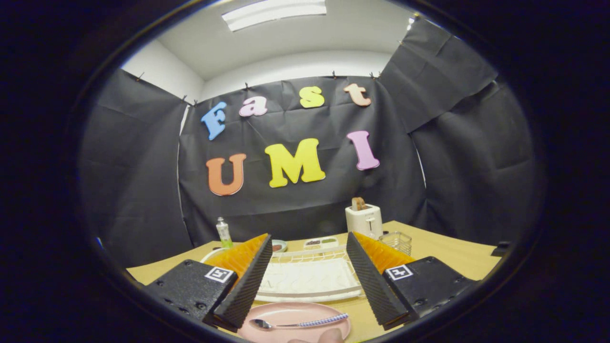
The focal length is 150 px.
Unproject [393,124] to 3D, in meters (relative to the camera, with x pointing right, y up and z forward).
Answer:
(0.621, 0.430, 0.945)

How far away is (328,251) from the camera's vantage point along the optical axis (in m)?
0.45

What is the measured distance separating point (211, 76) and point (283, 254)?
2.14m

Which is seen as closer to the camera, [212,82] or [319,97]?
[319,97]

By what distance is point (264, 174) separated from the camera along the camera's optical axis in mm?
908

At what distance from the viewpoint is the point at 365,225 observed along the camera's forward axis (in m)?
0.54

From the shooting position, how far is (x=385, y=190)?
0.90m

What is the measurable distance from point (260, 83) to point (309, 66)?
0.50m

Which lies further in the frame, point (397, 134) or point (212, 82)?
point (212, 82)

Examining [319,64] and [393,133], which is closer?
[393,133]

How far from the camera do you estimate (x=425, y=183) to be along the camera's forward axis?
85.7cm

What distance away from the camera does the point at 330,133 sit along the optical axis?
0.95 m

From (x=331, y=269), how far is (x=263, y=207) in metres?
0.62

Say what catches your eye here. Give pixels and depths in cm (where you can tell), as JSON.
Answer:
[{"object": "spoon", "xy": [298, 323]}, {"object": "light wooden table", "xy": [452, 255]}, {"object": "long ceiling light", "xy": [274, 13]}, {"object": "slim bottle", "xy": [223, 232], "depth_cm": 59.5}]

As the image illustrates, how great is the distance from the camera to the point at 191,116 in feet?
3.10

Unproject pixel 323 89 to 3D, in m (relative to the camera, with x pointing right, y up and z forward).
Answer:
(0.108, 0.769, 1.011)

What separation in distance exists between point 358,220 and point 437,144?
0.76 metres

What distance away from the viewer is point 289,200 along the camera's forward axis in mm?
884
